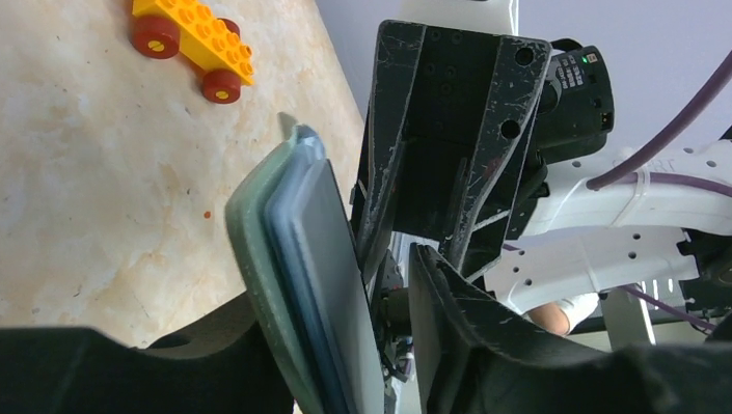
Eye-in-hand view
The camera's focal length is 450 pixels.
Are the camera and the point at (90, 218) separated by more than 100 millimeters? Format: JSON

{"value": true}

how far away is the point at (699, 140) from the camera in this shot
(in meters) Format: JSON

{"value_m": 0.681}

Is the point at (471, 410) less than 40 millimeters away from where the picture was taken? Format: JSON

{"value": false}

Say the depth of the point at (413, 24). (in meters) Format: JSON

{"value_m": 0.198}

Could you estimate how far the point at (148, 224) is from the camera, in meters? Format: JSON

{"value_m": 0.259}

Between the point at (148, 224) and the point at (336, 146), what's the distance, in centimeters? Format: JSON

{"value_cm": 33.9}

